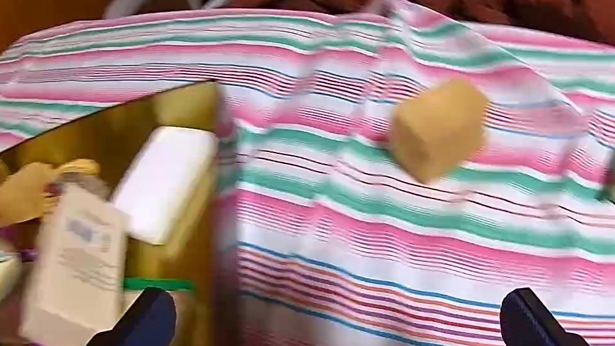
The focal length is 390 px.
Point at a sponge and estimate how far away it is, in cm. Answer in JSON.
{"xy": [435, 132], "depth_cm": 23.4}
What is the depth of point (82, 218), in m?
0.208
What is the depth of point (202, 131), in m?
0.295
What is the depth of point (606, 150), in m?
0.269
